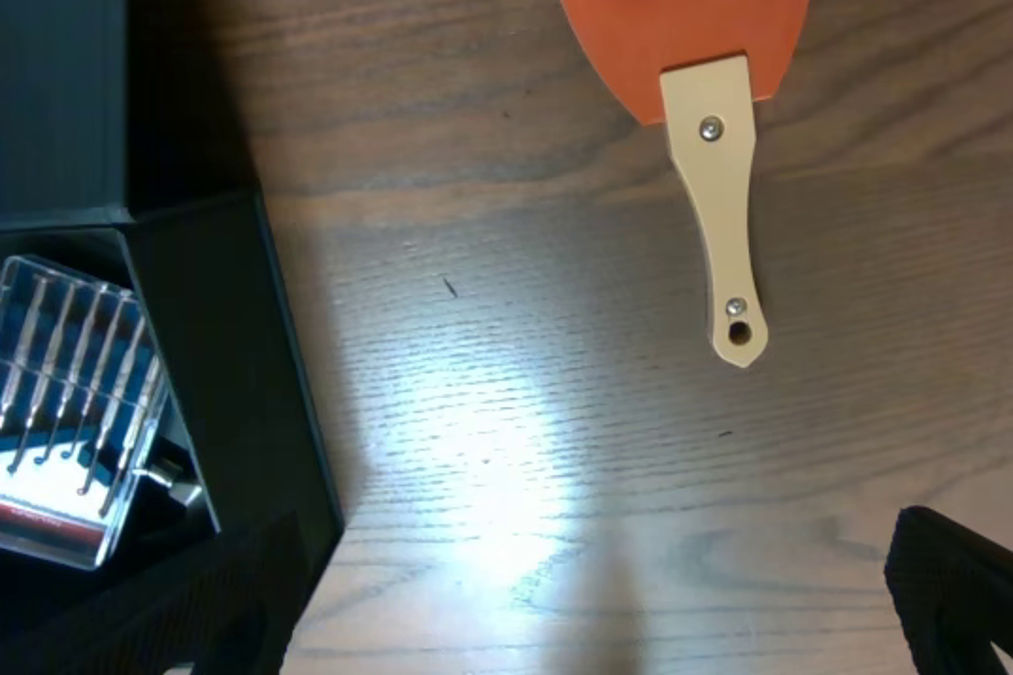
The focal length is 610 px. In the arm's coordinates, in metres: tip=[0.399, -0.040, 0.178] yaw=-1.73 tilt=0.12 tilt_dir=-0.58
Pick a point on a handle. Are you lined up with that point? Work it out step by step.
Handle: at (704, 89)
Going straight down, the gripper lands at: (575, 276)
Offset right in the picture ≈ 0.049 m
Offset up in the picture ≈ 0.078 m
Picture right, in the arm's axes = (cos(yaw), sin(yaw)) = (cos(-1.73), sin(-1.73)) = (-0.159, -0.987)
Picture up, in the arm's axes = (-sin(yaw), cos(yaw)) = (0.987, -0.159)
Move = offset right × picture right + offset up × picture up = 0.049 × (-0.159, -0.987) + 0.078 × (0.987, -0.159) = (0.069, -0.061) m
New position = tip + move = (0.399, -0.040) + (0.069, -0.061) = (0.468, -0.101) m
Length of the move = √(0.069² + (-0.061)²) = 0.092 m
Lined up (within 0.02 m)? 0.092 ≥ 0.02, so no
